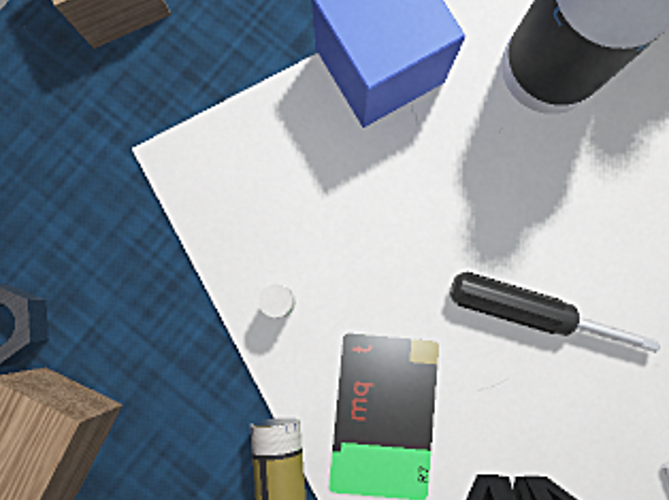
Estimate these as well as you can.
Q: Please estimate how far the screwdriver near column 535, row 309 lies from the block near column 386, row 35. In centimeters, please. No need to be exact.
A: 16
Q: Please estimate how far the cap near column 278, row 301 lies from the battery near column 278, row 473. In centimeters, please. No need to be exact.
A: 9
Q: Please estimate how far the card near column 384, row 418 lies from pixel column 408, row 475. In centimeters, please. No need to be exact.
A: 3
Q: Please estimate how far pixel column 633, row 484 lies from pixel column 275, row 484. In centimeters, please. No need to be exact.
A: 20
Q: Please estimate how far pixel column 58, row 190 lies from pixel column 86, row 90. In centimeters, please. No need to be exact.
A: 6
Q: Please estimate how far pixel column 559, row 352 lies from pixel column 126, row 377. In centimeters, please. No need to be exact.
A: 24
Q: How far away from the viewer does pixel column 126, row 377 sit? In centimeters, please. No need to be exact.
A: 34
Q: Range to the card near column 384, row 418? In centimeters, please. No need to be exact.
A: 33
